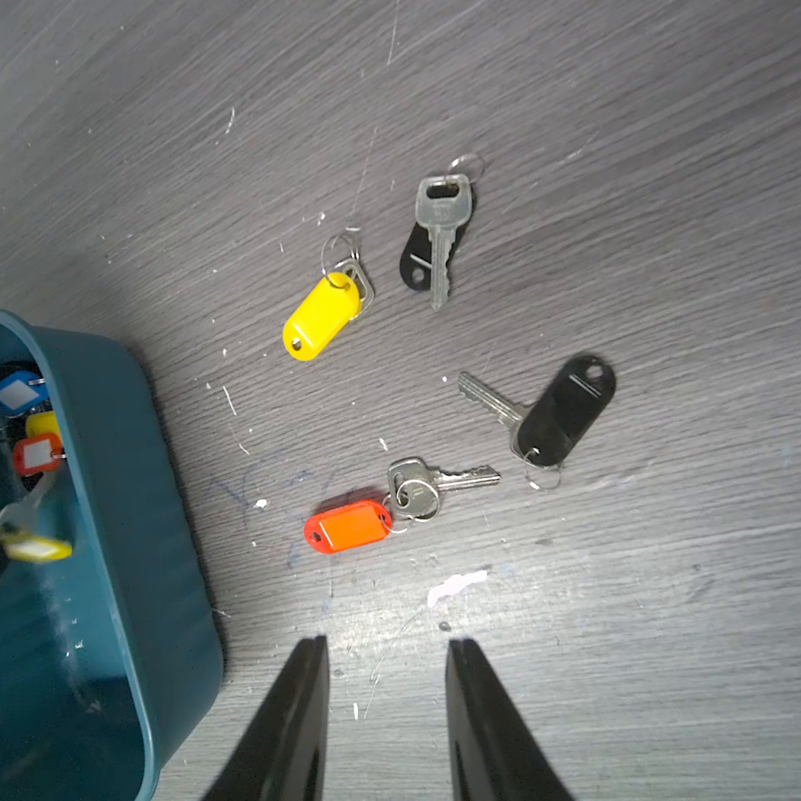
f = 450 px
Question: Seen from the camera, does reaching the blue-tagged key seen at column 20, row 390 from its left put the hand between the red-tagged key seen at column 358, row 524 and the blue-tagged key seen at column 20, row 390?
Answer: no

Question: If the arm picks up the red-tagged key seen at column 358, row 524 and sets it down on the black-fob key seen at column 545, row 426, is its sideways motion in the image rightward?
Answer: yes

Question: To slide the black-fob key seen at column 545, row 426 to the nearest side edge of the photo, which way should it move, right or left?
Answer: right

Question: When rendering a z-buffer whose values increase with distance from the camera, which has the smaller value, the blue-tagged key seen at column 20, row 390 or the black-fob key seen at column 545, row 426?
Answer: the black-fob key

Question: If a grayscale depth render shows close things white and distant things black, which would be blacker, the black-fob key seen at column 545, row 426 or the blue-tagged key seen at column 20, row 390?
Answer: the blue-tagged key

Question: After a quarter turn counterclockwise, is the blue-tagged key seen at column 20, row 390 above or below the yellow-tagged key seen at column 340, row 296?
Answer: below

